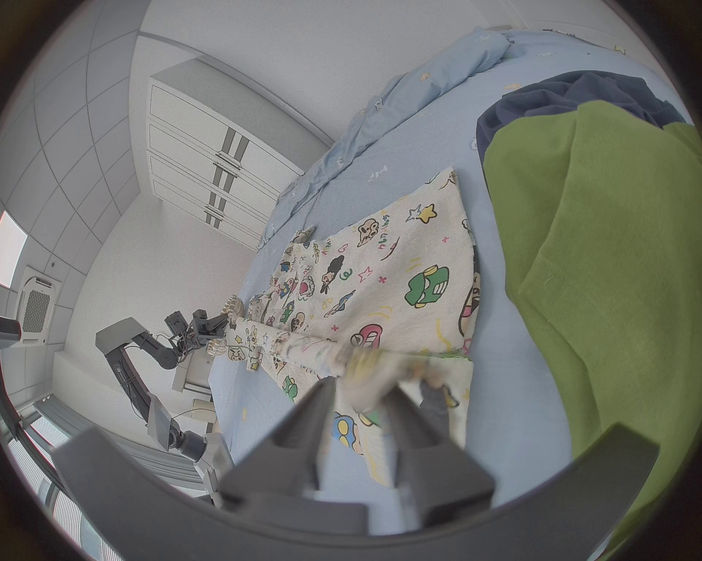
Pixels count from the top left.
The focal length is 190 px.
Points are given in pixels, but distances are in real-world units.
dist the spot at (x=436, y=184) to the spot at (x=361, y=114) - 65.9 centimeters
estimated 3D distance, the spot at (x=479, y=168) to the spot at (x=327, y=228) - 32.9 centimeters
farther from camera (the spot at (x=479, y=168) vs the spot at (x=276, y=118)) - the spot at (x=276, y=118)
more distant of the spot at (x=410, y=296) / the spot at (x=359, y=163) - the spot at (x=359, y=163)
